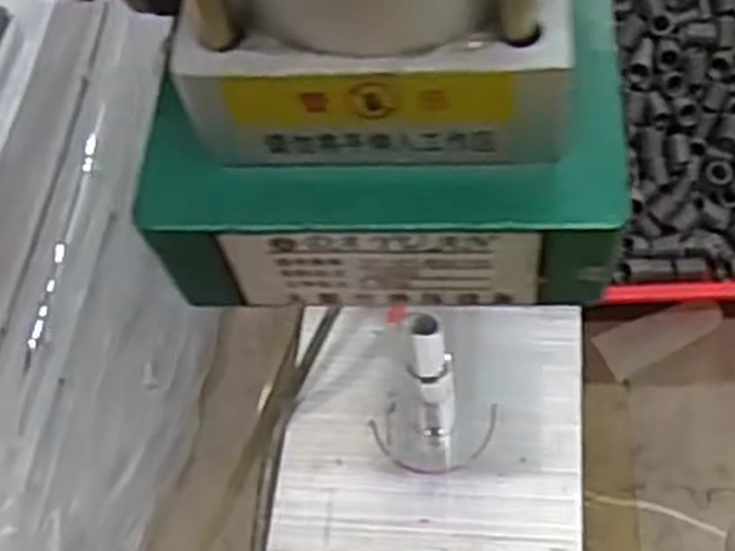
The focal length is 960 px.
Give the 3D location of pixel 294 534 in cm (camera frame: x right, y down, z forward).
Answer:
(-2.8, 10.0, 37.0)

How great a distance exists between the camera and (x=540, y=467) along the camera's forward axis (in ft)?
1.226

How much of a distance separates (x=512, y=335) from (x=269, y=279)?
0.210 metres

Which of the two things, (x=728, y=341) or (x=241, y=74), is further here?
(x=728, y=341)

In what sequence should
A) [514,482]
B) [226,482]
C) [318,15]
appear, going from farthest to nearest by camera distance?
[226,482] → [514,482] → [318,15]

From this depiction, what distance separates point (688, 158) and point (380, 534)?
23.8cm

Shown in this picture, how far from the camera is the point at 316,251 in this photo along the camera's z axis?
0.198m

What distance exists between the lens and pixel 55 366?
40.8cm

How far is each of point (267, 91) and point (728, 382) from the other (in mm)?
328

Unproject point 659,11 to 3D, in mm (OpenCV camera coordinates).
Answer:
(144, -130, 473)

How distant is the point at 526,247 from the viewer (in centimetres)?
19.2

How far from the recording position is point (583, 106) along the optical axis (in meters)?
0.200

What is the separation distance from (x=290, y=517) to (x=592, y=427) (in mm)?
147

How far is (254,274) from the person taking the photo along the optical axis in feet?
0.679

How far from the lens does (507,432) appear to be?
38.2 cm

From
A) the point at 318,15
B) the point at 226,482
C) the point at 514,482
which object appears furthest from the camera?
the point at 226,482

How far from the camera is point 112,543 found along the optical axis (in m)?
0.406

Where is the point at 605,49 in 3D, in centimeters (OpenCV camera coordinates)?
(5.2, -4.9, 20.8)

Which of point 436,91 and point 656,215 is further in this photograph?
point 656,215

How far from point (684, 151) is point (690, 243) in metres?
0.045

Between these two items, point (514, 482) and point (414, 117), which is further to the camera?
point (514, 482)

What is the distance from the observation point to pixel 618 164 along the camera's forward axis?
7.60 inches

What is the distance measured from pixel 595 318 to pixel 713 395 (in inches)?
2.57
